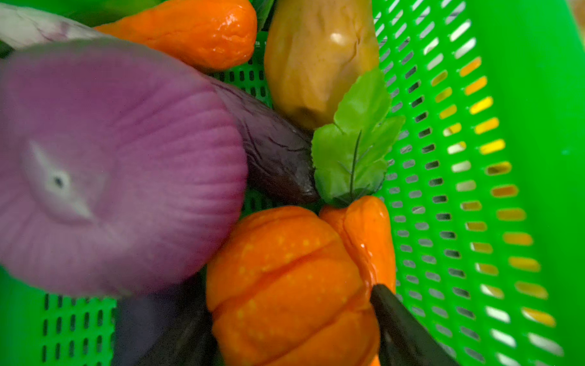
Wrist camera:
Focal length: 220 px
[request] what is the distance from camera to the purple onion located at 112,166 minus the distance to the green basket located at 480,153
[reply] -2.8 centimetres
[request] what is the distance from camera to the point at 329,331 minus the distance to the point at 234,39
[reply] -5.0 centimetres
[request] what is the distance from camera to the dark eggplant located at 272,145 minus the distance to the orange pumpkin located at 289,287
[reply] 4.1 centimetres
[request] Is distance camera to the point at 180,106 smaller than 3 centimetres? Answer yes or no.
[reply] no
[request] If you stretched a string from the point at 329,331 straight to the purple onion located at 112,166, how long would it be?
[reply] 7.0 centimetres
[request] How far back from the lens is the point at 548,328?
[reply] 6.8 centimetres
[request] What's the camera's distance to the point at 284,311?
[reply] 6.3 centimetres
